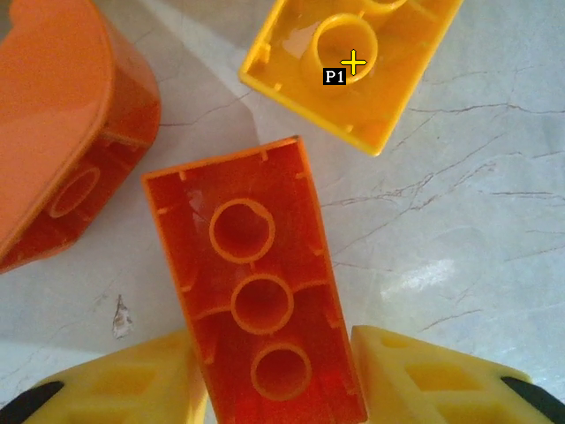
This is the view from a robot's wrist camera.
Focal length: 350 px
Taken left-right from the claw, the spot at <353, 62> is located 0.016 metres to the right.
